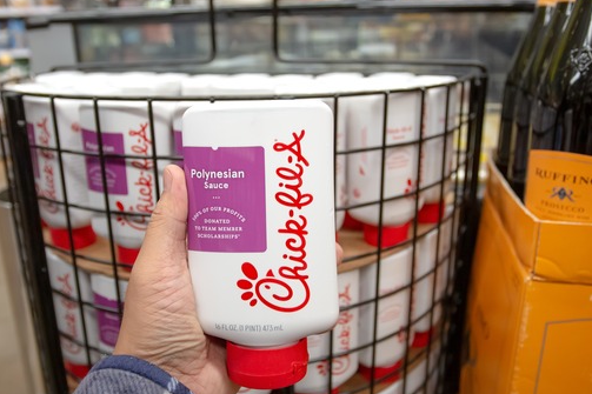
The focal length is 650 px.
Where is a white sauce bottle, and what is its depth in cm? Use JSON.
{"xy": [261, 231], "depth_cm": 40.9}
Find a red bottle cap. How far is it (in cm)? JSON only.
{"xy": [267, 365], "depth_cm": 43.0}
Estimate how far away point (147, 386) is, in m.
0.426
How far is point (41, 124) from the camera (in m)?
0.562
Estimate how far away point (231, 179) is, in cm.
40.4
